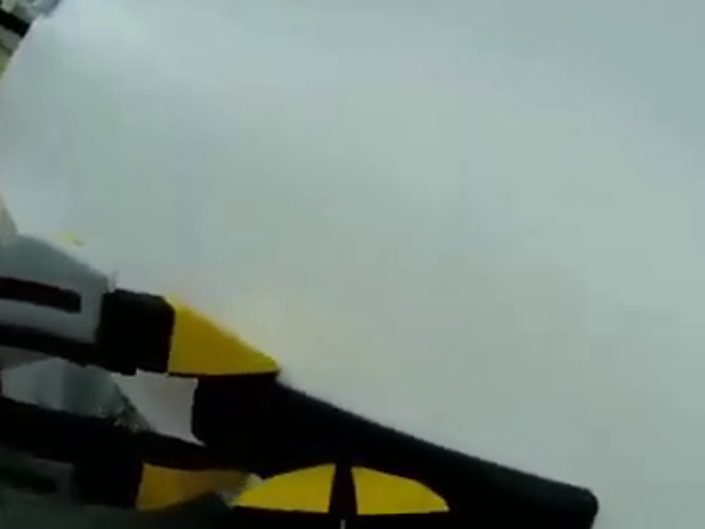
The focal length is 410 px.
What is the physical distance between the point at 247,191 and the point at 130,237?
0.080 m

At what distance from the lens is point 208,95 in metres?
0.206

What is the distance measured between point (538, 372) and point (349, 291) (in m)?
0.075

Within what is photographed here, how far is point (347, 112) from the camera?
172 mm

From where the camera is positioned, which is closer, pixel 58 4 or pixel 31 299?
pixel 31 299

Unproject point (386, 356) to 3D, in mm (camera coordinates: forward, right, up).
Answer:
(144, 12, -33)

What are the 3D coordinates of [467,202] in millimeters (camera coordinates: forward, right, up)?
(146, 42, 23)

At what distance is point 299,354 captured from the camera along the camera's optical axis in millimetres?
155

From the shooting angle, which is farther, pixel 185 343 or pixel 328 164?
pixel 328 164

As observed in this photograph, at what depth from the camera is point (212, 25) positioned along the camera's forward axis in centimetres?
22.4

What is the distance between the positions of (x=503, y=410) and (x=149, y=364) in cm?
11.6

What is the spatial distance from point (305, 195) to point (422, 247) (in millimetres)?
56

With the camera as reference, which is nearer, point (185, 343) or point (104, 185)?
point (185, 343)

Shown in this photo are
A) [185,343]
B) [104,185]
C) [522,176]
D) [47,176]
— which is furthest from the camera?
[47,176]

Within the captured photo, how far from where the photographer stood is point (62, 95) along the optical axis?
29.1 cm

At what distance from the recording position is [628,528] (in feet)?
0.321

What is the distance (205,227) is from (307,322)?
71 mm

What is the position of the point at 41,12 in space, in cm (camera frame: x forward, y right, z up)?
(39.0, -46.4, 38.7)

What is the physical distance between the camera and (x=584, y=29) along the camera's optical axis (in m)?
0.141

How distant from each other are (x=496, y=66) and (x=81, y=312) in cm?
17.9

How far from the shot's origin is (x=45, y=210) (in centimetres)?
24.9

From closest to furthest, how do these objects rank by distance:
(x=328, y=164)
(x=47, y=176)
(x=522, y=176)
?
(x=522, y=176)
(x=328, y=164)
(x=47, y=176)

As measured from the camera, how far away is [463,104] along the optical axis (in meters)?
0.154
